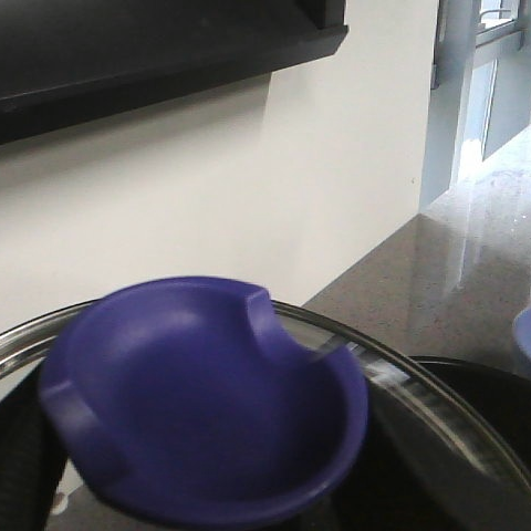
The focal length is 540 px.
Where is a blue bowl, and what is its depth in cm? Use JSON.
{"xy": [194, 415], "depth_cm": 10.5}
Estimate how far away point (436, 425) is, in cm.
8.6
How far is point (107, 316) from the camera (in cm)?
11.6
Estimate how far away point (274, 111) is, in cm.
52.5
